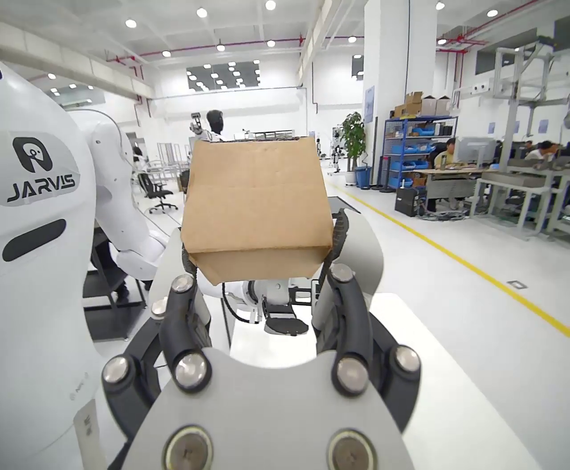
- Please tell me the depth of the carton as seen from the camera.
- 11.4 cm
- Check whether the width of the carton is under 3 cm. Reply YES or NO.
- NO
